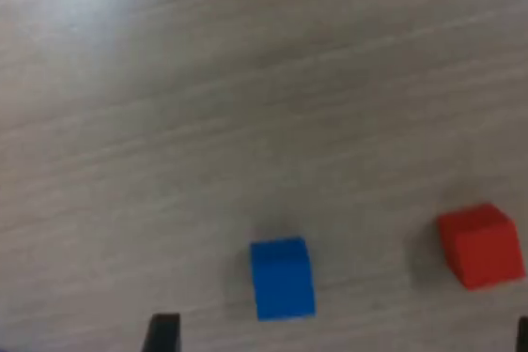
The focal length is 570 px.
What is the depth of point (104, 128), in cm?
26.1
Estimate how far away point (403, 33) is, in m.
0.249
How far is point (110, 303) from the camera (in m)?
0.276
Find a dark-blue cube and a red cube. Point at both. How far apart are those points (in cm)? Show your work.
Dark-blue cube: at (282, 279), depth ≈ 24.3 cm
Red cube: at (478, 237), depth ≈ 23.9 cm
Gap in the image plane ≈ 8.2 cm
Depth gap = 24.3 − 23.9 = 0.4 cm
Total distance = √(gap in the image plane² + depth gap²) = √(8.2² + 0.4²) = 8.2 cm
